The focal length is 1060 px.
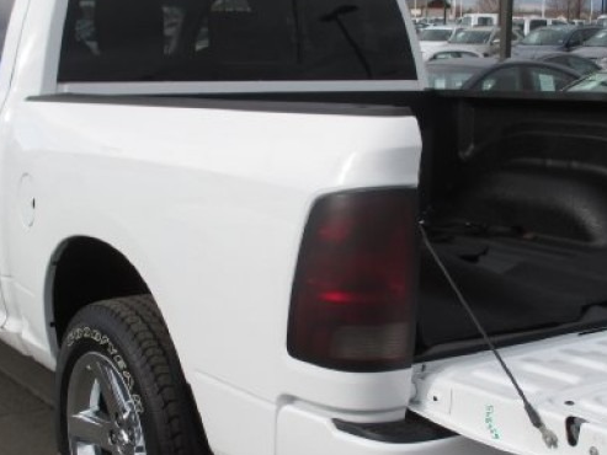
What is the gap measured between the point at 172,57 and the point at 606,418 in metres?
2.60

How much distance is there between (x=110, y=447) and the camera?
331 cm

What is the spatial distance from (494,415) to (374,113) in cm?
73

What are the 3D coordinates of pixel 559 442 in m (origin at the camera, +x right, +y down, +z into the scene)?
(0.53, 0.45, 2.21)

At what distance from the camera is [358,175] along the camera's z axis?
238 cm

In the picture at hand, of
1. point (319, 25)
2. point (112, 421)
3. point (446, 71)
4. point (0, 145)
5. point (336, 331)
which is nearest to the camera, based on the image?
point (336, 331)

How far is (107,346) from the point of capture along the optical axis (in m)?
3.18

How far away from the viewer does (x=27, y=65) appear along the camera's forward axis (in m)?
3.92

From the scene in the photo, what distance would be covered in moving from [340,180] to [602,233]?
6.86ft

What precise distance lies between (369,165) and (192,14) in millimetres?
2150

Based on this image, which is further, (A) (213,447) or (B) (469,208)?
(B) (469,208)

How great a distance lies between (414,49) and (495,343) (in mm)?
2518

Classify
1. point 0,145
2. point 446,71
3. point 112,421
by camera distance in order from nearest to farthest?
point 112,421 < point 0,145 < point 446,71

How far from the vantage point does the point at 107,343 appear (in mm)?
3170

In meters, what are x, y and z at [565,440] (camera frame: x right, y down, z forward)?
(0.55, 0.44, 2.20)

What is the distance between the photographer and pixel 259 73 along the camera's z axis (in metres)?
4.45

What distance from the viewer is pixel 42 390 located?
16.9ft

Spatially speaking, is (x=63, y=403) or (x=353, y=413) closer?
(x=353, y=413)

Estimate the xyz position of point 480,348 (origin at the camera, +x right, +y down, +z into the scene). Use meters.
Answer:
(0.45, 0.30, 2.66)

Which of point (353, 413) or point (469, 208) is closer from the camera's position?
point (353, 413)

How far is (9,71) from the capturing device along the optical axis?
4.01 meters

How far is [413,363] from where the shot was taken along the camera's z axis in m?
2.51

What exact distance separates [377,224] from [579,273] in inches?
56.8
